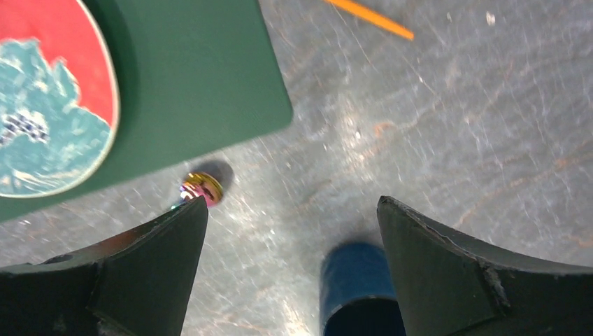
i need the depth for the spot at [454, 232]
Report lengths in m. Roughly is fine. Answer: around 0.10 metres
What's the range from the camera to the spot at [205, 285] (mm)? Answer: around 346 millimetres
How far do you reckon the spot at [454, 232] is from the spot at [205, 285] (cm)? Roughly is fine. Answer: around 31 centimetres
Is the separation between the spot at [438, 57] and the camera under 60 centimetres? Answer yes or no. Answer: yes
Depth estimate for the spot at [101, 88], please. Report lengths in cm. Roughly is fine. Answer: around 26 centimetres
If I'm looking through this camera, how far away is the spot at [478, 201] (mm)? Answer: around 305 millimetres
